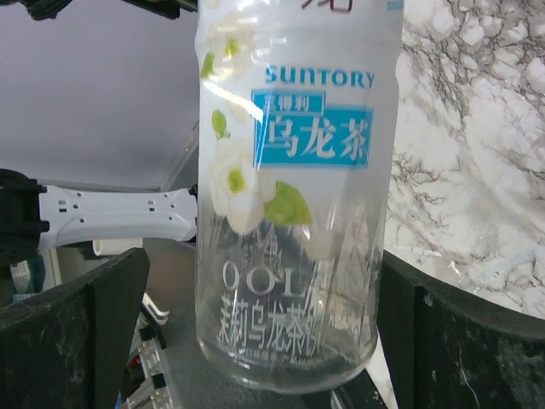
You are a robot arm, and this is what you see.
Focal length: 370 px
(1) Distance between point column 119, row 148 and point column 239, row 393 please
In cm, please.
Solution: 53.7 cm
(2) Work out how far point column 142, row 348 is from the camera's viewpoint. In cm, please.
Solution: 89.5 cm
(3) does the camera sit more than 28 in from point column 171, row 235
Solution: no
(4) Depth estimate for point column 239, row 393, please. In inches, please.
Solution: 25.9 in
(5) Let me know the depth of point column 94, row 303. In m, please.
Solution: 0.101 m
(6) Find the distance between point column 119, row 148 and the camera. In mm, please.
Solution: 770 mm
